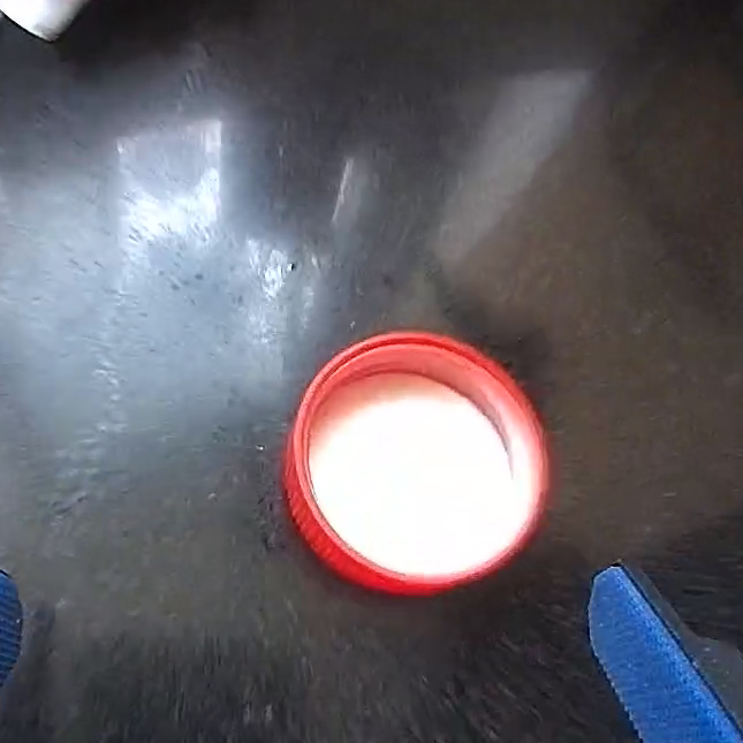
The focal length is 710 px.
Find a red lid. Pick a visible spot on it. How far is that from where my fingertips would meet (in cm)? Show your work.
Where the fingertips would meet: pixel (295, 558), depth: about 13.1 cm
Red lid: pixel (394, 364), depth: about 15.2 cm
Forward = object depth - fingertip depth = 15.2 - 13.1 = 2.1 cm
Right of the fingertips: about 2.1 cm
Down from the fingertips: about -3.7 cm
Distance = sqrt(forward^2 + right^2 + down^2) = sqrt(2.1^2 + 2.1^2 + (-3.7)^2) = 4.7 cm
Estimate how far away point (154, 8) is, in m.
0.214
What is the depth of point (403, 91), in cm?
21.0
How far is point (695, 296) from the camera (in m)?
0.192
